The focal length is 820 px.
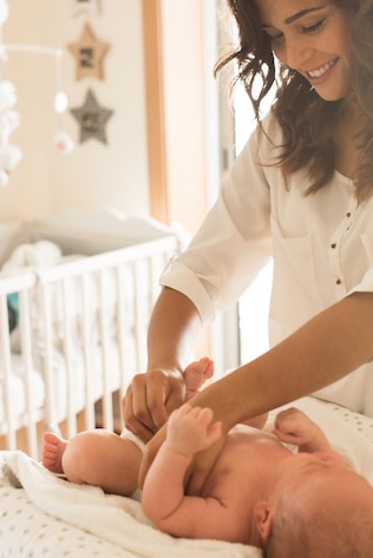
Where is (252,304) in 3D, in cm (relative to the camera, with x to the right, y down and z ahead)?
(26, 10, 321)

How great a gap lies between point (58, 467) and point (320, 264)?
1.77 feet

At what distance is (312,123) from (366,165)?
17 cm

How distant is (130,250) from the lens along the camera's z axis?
2.74 metres

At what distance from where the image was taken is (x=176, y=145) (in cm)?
305

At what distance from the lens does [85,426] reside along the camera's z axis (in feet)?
9.52

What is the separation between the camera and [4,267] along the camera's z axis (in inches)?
120

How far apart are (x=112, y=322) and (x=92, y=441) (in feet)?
5.56

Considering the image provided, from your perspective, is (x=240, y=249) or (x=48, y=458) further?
(x=240, y=249)

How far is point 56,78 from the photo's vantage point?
3.36 m

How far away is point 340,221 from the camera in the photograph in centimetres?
136

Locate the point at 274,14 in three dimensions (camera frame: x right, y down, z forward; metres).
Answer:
(0.13, -0.40, 1.24)

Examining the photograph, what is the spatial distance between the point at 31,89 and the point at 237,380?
2646 millimetres

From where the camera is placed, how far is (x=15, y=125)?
266cm

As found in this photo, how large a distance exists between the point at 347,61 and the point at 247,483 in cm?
64

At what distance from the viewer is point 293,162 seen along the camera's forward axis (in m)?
1.40

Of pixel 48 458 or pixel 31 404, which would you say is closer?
pixel 48 458

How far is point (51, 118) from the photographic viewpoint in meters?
3.44

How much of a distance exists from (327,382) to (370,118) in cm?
44

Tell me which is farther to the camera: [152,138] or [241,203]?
[152,138]

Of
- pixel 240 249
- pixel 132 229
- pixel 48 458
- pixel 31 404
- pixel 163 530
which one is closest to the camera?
pixel 163 530

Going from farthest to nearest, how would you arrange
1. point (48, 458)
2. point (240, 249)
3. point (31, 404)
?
point (31, 404) > point (240, 249) > point (48, 458)

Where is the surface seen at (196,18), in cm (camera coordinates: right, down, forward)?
(4, -98, 306)
